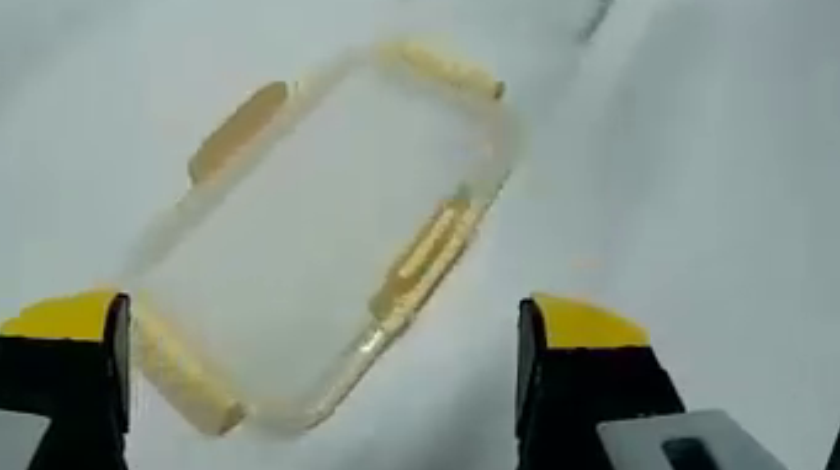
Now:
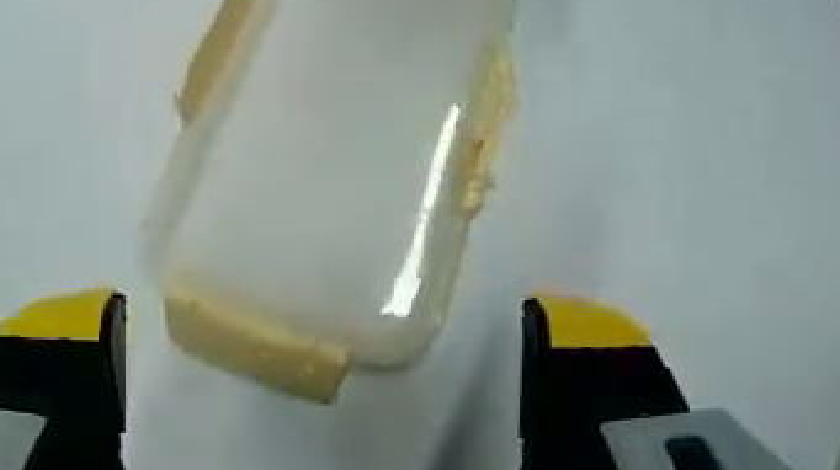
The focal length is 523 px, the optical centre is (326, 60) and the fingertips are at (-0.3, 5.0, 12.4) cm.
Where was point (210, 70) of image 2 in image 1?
[225, 149]
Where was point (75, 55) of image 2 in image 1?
[138, 96]
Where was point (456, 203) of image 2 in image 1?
[377, 323]
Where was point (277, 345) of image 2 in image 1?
[198, 383]
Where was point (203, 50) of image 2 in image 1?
[222, 131]
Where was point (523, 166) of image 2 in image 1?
[453, 311]
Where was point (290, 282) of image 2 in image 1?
[232, 337]
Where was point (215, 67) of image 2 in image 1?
[231, 148]
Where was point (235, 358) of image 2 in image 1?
[163, 381]
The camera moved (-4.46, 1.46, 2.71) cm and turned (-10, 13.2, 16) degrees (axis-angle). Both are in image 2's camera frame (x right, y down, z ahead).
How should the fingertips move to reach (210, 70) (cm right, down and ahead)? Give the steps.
Match in image 1: (225, 149)
Lens distortion: small
Corrected for the turn = (225, 149) rotated by (10, -13.2, -16) degrees = (114, 103)
Disparity in x = 114 - 210 = -96 px
Pixels from centre = 114 - 326 = -212 px
Depth = (focal length · move right - pixels from centre · move ahead) / disparity = (523 · (-4.46) - (-212) · 2.71) / (-96) = (-2332.58 - (-574.52)) / (-96) = -1758.06 / (-96) = 18.3 cm
Right of the camera = (x - centre x) · depth / focal length = (210 - 326) · 18.3 / 523 = -4.1 cm
Down from the camera = (y - centre y) · depth / focal length = (70 - 60) · 18.3 / 523 = 0.3 cm
Offset = (right, down, depth) - fingertips = (-4.1, 0.3, 18.3) - (-0.3, 5.0, 12.4) = (-3.8, -4.7, 5.9) cm
Between the fingers? no
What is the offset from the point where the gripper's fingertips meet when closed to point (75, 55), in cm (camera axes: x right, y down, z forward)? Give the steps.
Match in image 1: (138, 96)
Lens distortion: too large to triangulate
Depth by eye ≈ 22.9 cm
Right of the camera ≈ -12.0 cm
Down from the camera ≈ -0.2 cm
Offset = (right, down, depth) - fingertips = (-12.0, -0.2, 22.9) - (-0.3, 5.0, 12.4) = (-11.7, -5.2, 10.5) cm
Between the fingers? no
